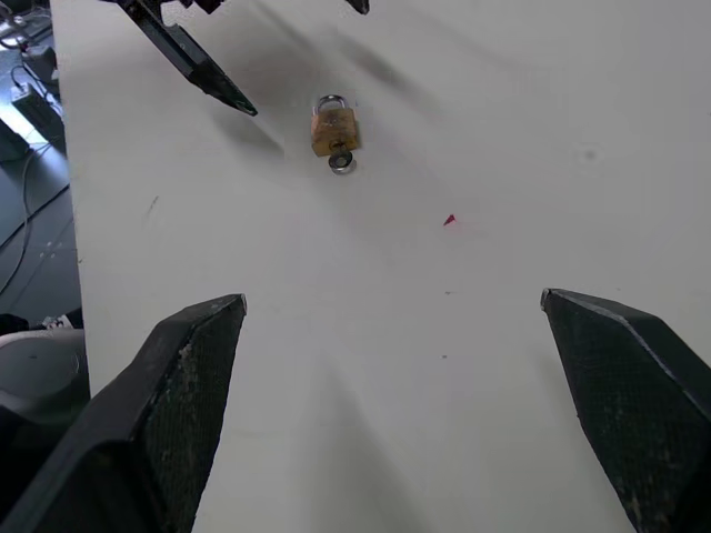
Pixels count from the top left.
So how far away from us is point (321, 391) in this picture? approx. 6.1 inches
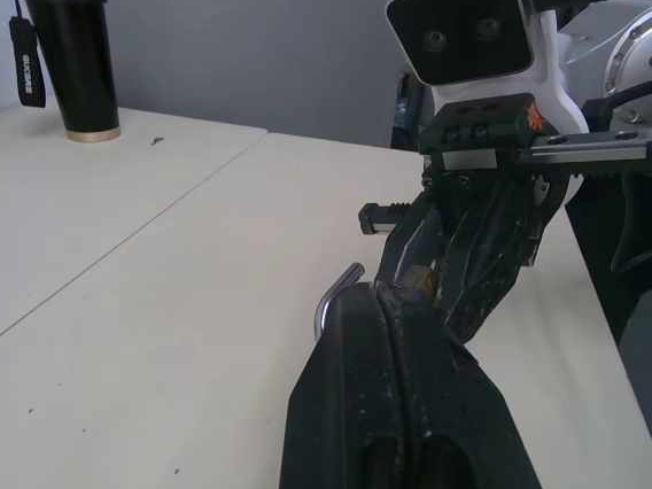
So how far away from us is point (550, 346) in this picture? approx. 11.3 inches
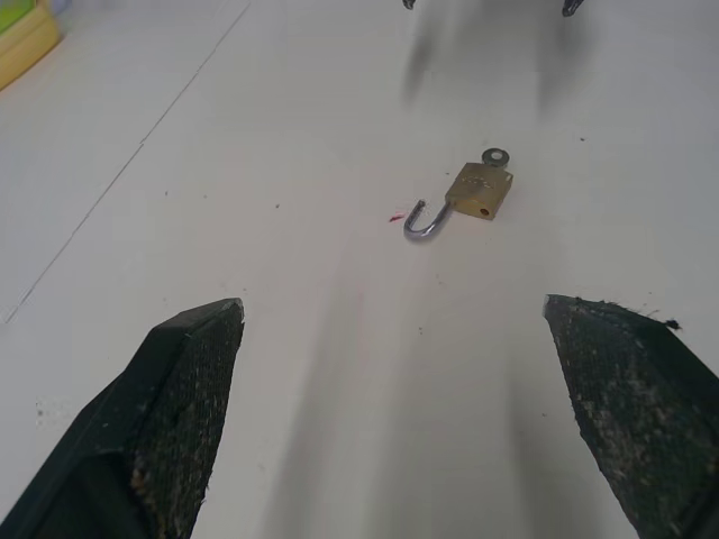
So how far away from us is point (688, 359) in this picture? approx. 2.6 inches
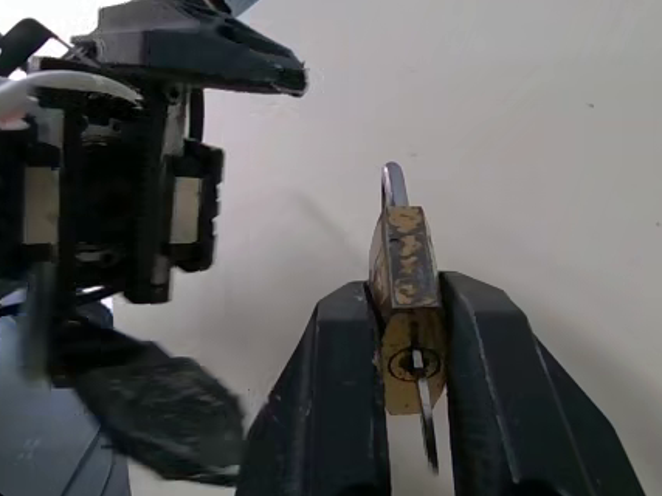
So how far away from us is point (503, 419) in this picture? approx. 2.5 inches
